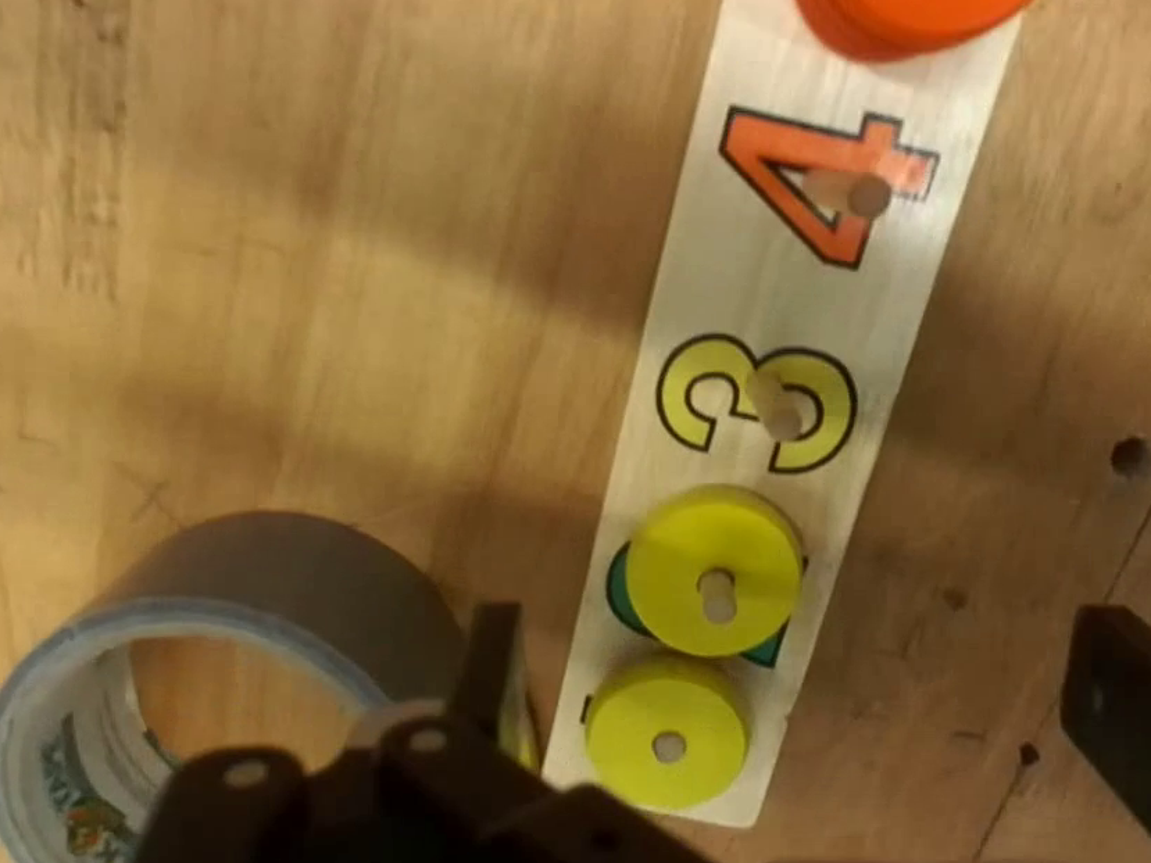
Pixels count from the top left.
Question: Looking at the picture, what's the actual width of the yellow disc? No need to be exact. Say it as you would aloud.
Answer: four centimetres

Question: What's the length of the vector from the yellow disc @ (633, 752) to the numbered wooden peg board @ (785, 301)? No need to be exact. Say it as you would aloud.
Answer: eleven centimetres

Question: Could you estimate how far the numbered wooden peg board is from the camera? No need to be exact. Say it as you would aloud.
Answer: twenty-one centimetres

